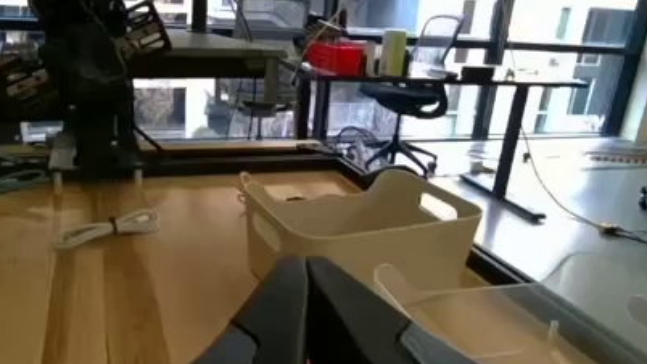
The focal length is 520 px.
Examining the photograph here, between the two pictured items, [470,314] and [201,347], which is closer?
[201,347]

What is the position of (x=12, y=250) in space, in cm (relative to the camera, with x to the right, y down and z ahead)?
(-30.9, 6.8, 48.1)

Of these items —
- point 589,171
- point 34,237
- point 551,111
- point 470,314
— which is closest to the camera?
point 470,314

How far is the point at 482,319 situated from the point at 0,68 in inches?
35.23

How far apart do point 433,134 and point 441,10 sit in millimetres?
972

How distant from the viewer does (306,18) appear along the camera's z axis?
118.96 inches

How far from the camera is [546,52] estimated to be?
4.656 m

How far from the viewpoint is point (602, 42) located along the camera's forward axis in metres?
4.812

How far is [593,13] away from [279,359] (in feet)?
17.508

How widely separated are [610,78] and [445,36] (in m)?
1.796

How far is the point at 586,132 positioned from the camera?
503.8cm

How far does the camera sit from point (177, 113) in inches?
128.31

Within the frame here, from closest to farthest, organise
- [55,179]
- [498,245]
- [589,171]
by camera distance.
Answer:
[55,179]
[498,245]
[589,171]

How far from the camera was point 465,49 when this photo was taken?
441.6cm

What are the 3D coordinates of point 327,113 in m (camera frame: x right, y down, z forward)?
(0.016, -0.469, 3.617)

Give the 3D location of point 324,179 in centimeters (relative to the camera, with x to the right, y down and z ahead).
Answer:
(-0.1, -0.3, 79.1)

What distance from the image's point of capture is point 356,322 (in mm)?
75

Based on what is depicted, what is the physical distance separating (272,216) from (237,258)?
0.372 ft

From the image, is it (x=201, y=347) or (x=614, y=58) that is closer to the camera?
(x=201, y=347)

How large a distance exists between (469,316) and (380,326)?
430mm

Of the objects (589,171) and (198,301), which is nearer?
(198,301)

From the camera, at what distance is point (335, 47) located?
244.4 cm

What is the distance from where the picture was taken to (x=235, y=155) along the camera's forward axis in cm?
82.7
